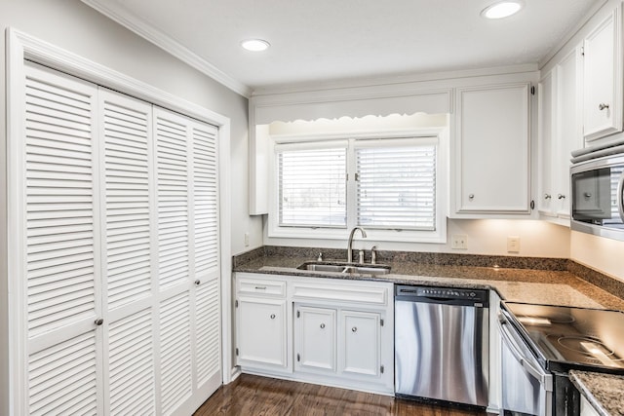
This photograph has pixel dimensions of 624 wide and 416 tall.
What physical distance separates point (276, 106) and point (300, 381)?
88.2 inches

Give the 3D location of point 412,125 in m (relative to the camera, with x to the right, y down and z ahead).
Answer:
(0.86, -0.70, 3.04)

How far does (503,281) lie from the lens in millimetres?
2422

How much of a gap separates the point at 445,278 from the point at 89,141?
226 centimetres

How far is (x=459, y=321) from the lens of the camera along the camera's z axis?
237 cm

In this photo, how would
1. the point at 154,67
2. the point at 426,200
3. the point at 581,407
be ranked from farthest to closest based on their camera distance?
the point at 426,200, the point at 154,67, the point at 581,407

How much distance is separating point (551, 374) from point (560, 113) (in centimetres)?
154

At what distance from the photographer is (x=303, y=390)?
2689 millimetres

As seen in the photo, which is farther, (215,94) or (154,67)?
(215,94)

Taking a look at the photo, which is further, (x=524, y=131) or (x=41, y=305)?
(x=524, y=131)

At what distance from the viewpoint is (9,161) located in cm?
128

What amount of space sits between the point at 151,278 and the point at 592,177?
2254mm

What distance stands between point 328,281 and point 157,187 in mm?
1340

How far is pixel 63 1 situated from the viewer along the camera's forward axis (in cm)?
150

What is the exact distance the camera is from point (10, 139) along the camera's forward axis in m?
1.29

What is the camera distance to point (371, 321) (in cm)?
259

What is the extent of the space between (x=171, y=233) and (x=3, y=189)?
1.01 meters

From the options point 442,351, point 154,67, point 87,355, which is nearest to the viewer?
point 87,355

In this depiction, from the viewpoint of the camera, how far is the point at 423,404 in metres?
2.49

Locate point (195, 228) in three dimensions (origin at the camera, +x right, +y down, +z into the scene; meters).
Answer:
(-0.80, 0.14, 2.46)

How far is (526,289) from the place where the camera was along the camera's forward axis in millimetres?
2205

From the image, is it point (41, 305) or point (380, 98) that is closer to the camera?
point (41, 305)

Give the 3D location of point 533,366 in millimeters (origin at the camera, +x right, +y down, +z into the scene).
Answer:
(898, 643, 1451)
